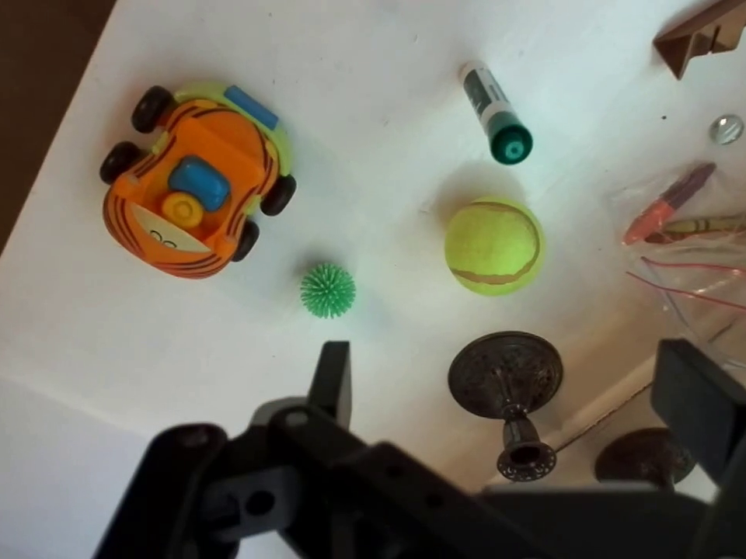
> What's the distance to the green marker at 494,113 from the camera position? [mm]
About 252 mm.
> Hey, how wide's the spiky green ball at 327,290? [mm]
About 38 mm.
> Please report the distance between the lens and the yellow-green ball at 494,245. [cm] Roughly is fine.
About 33 cm.
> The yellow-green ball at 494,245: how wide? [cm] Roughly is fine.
About 6 cm.
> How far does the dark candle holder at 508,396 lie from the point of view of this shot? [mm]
About 441 mm.
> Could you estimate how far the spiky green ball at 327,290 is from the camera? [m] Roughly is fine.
About 0.39 m.
